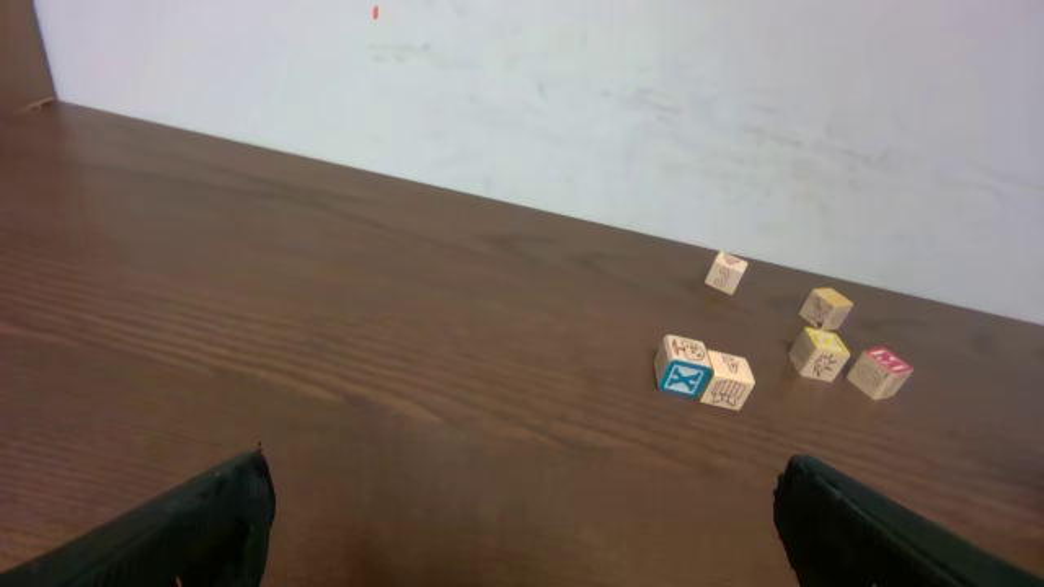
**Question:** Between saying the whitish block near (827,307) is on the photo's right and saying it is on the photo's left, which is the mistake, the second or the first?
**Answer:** the second

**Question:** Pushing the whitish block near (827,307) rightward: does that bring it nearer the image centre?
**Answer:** no

